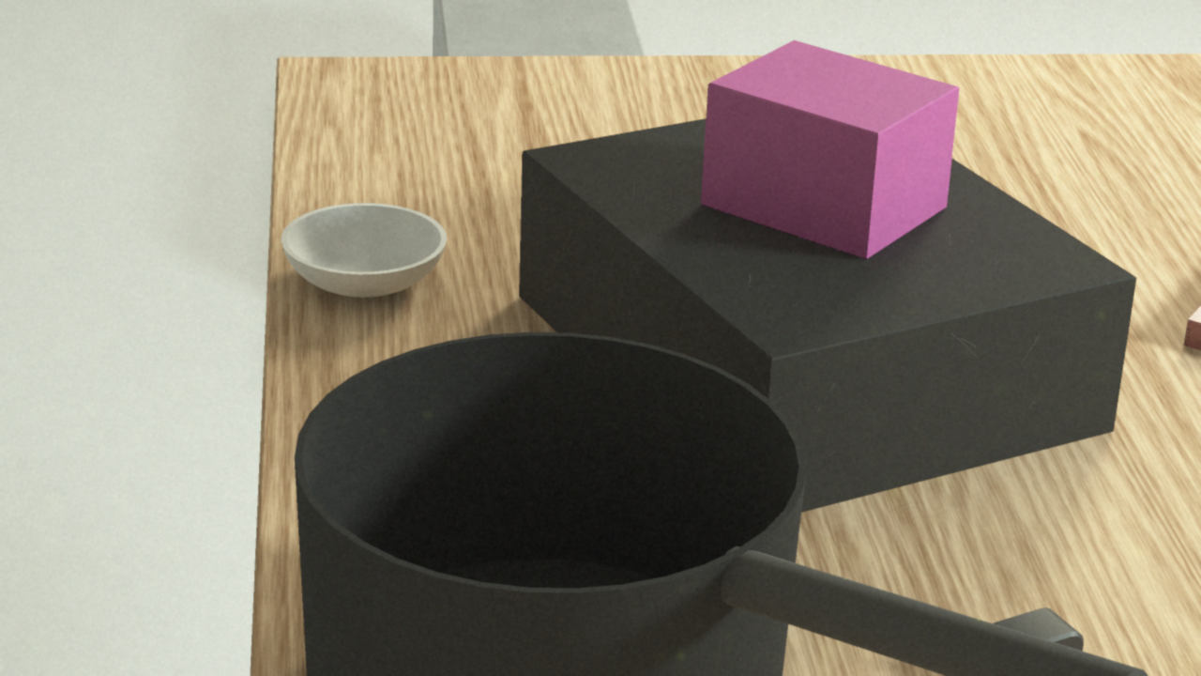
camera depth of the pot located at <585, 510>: 110.0 cm
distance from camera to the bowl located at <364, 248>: 138.1 cm
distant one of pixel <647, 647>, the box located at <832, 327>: the box located at <832, 327>
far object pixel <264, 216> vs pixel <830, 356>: pixel <264, 216>
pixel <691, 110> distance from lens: 158.9 cm
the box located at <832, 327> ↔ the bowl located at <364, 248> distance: 34.0 cm
